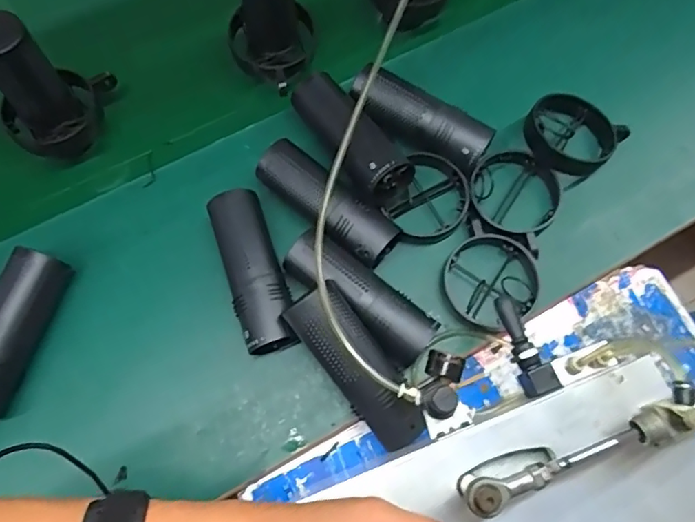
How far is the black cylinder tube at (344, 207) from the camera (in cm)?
56.7
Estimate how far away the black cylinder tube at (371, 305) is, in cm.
53.1
